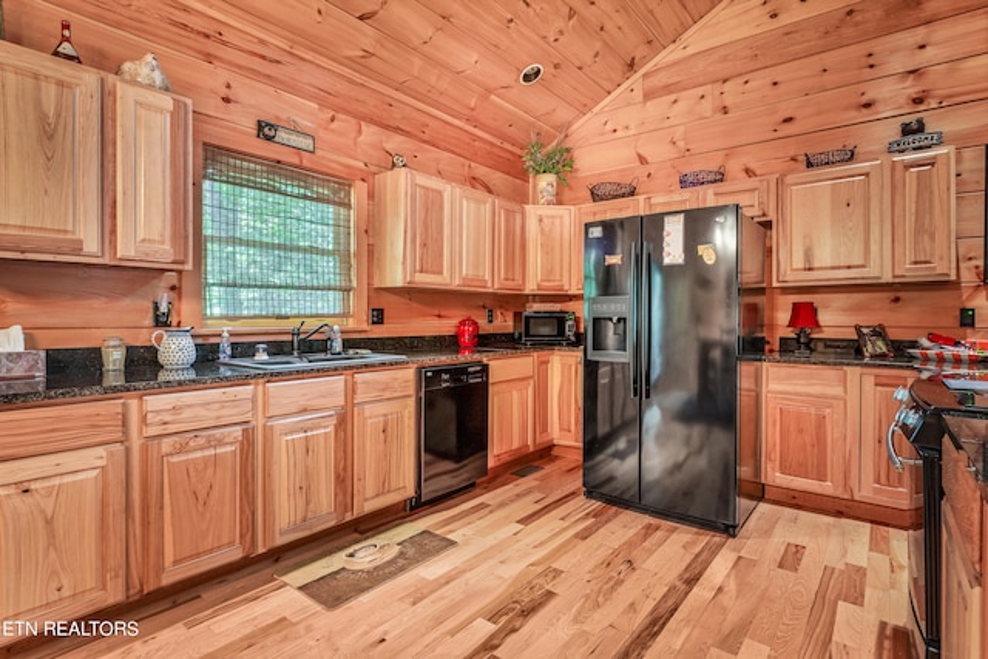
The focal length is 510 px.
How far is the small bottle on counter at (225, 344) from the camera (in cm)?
268.8
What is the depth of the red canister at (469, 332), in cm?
399.2
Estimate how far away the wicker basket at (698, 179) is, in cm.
385.5
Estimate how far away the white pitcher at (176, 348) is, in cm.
239.3
